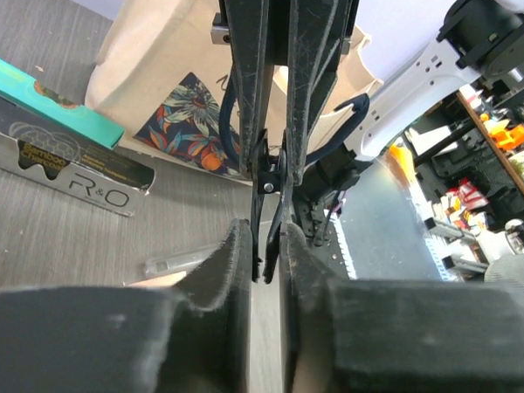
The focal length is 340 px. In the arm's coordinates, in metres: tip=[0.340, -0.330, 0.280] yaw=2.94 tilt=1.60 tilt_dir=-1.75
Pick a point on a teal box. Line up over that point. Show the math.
Teal box: pixel (16, 86)
Going straight down, the gripper lands at: (104, 365)
Gap right in the picture ≈ -0.174 m
Gap up in the picture ≈ 0.226 m
Picture right, in the arm's axes = (cos(yaw), sin(yaw)) = (cos(2.94), sin(2.94)) = (-0.980, 0.200)
Picture up, in the arm's axes = (-sin(yaw), cos(yaw)) = (-0.200, -0.980)
Move = gap right × picture right + gap up × picture up = -0.174 × (-0.980, 0.200) + 0.226 × (-0.200, -0.980) = (0.125, -0.256) m
New position = tip + move = (0.340, -0.330) + (0.125, -0.256) = (0.465, -0.586) m
Distance to move = √(0.125² + (-0.256)²) = 0.285 m
Lined up to begin with (within 0.02 m)? 0.285 ≥ 0.02, so no
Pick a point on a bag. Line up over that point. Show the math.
Bag: pixel (160, 76)
Going straight down, the gripper lands at: (104, 365)
Gap right in the picture ≈ -0.053 m, after correcting for the viewing angle (in raw pixels, the point is right of the landing spot)
Gap up in the picture ≈ 0.259 m
Picture right, in the arm's axes = (cos(yaw), sin(yaw)) = (cos(2.94), sin(2.94)) = (-0.980, 0.200)
Picture up, in the arm's axes = (-sin(yaw), cos(yaw)) = (-0.200, -0.980)
Move = gap right × picture right + gap up × picture up = -0.053 × (-0.980, 0.200) + 0.259 × (-0.200, -0.980) = (0.000, -0.264) m
New position = tip + move = (0.340, -0.330) + (0.000, -0.264) = (0.340, -0.594) m
Distance to move = √(0.000² + (-0.264)²) = 0.264 m
Lined up to begin with (within 0.02 m)? 0.264 ≥ 0.02, so no
